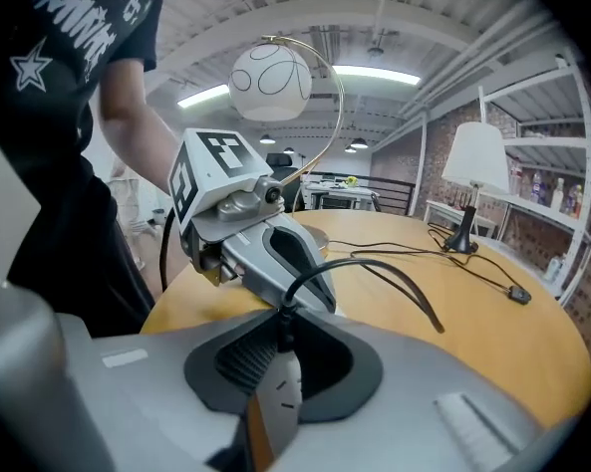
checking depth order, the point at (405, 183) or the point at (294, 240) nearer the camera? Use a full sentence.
Of the point at (405, 183) and the point at (294, 240), nearest the camera position is the point at (294, 240).
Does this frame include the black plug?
yes
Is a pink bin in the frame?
no
